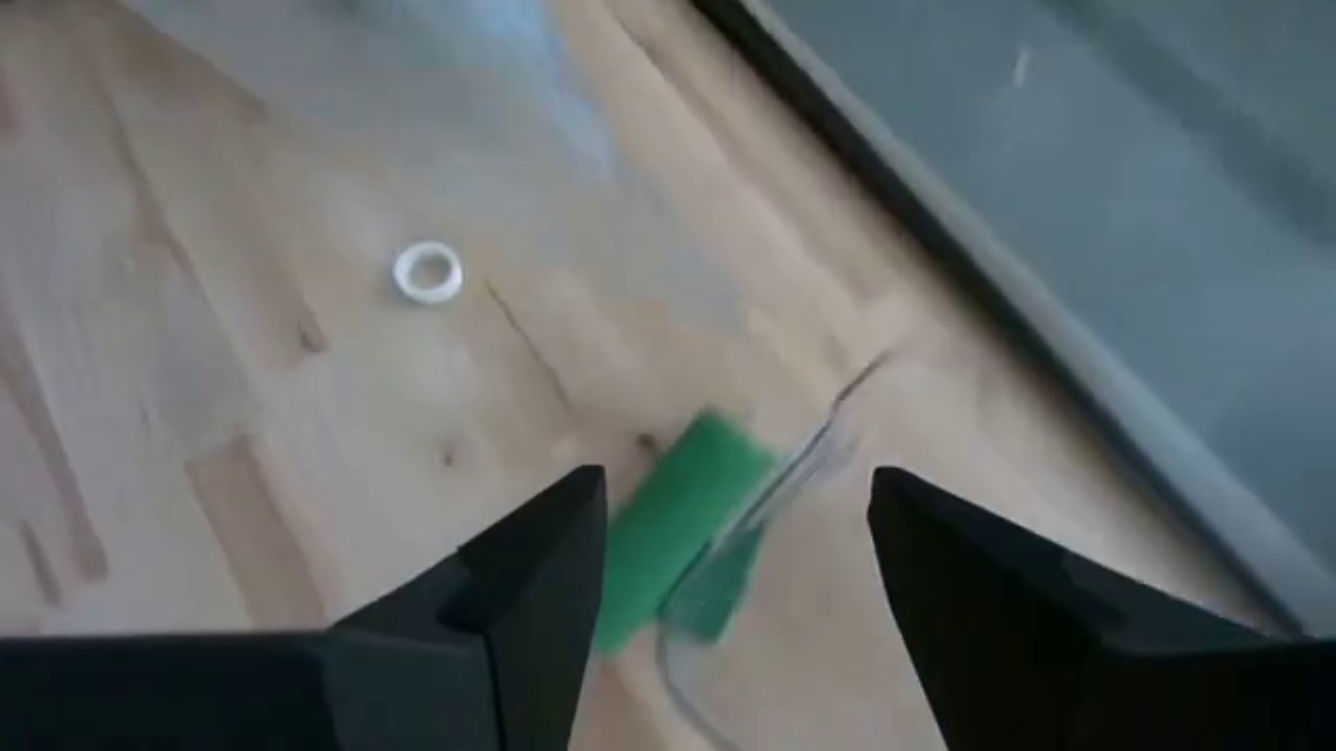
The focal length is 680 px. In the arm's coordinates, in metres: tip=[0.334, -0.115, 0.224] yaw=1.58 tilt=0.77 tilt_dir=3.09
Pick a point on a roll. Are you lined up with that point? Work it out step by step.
Roll: pixel (679, 530)
Spot straight below the gripper: (672, 608)
Offset right in the picture ≈ 0.001 m
Offset up in the picture ≈ 0.032 m
Picture right, in the arm's axes = (cos(yaw), sin(yaw)) = (cos(1.58), sin(1.58)) = (-0.009, 1.000)
Picture up, in the arm's axes = (-sin(yaw), cos(yaw)) = (-1.000, -0.009)
Move = offset right · picture right + offset up · picture up = 0.001 · (-0.009, 1.000) + 0.032 · (-1.000, -0.009) = (-0.032, 0.001) m
Target = tip + move = (0.334, -0.115) + (-0.032, 0.001) = (0.302, -0.114) m
Length of the move = √((-0.032)² + 0.001²) = 0.032 m
Lined up (within 0.02 m)? 0.032 ≥ 0.02, so no
